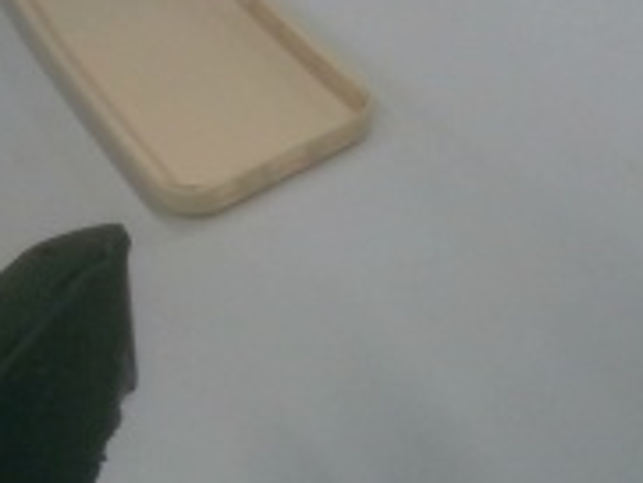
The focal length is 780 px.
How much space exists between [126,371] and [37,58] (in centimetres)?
22.9

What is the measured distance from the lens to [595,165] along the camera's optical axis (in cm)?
25.4

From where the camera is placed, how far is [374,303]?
222 millimetres

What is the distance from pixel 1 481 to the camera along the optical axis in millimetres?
69

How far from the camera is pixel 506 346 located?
21.3 centimetres

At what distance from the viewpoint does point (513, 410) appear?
201 mm

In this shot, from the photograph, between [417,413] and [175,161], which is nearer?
[417,413]

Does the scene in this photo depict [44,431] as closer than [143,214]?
Yes

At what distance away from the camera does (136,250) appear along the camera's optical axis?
23.7 cm

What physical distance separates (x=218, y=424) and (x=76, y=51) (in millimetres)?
166

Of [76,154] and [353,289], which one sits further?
[76,154]

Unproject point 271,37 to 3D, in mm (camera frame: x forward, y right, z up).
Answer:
(298, -19, 79)

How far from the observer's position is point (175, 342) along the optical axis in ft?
0.711

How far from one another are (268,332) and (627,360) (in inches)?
3.89

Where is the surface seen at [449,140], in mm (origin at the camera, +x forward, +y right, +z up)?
(263, 44, 35)

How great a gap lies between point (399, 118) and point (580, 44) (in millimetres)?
83

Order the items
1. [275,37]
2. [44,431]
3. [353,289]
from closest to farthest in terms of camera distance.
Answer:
[44,431] → [353,289] → [275,37]

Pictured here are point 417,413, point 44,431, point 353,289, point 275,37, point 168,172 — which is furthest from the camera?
point 275,37

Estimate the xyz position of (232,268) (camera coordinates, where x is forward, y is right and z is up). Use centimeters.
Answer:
(23.1, -2.6, -0.8)

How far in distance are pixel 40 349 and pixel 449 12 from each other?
0.265 meters

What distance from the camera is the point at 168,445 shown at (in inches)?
7.81

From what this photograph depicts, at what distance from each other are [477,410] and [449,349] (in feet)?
0.062

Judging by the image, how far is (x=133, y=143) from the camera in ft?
0.835
